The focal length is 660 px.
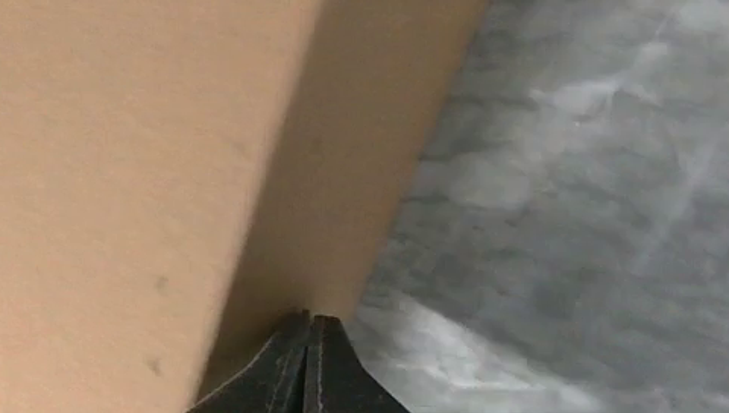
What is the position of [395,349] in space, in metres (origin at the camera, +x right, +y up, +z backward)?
(0.008, -0.038, -0.171)

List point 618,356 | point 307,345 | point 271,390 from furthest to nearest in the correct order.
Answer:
1. point 618,356
2. point 307,345
3. point 271,390

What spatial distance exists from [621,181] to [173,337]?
9.6 centimetres

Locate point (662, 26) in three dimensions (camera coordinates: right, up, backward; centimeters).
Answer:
(5.6, 3.4, -12.7)

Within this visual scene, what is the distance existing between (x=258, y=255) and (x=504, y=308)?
0.200 ft

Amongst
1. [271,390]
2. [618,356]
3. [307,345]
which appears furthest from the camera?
[618,356]

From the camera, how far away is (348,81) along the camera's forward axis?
4.87 inches

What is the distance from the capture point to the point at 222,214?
0.121m

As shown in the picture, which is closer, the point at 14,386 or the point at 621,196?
the point at 621,196

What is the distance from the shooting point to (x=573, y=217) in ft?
0.465

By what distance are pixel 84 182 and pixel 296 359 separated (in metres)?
0.063

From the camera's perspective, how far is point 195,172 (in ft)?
0.403

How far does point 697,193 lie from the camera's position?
0.129 metres

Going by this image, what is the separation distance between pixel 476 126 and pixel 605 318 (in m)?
0.050

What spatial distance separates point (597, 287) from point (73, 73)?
11.8 cm

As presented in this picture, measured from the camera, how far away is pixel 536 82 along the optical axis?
0.141 m

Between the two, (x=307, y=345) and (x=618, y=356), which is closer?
(x=307, y=345)

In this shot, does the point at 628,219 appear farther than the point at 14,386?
No

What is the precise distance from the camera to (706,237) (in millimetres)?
129

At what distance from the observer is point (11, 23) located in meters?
0.141

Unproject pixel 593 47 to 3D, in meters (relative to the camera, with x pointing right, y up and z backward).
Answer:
(0.045, 0.031, -0.134)

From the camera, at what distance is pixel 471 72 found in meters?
0.148

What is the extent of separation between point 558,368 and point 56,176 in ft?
0.390
